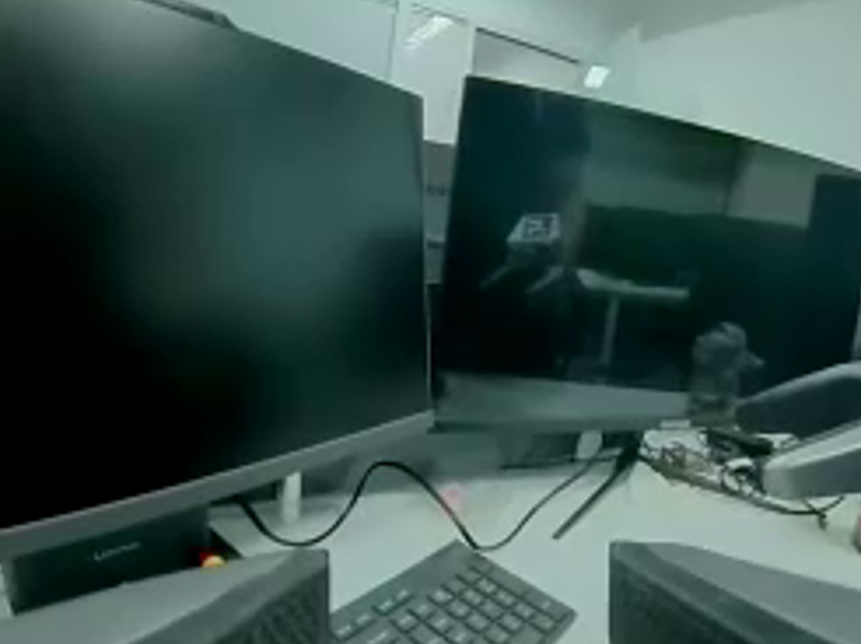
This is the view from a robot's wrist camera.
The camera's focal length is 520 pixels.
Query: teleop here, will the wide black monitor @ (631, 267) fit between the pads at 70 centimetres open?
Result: yes
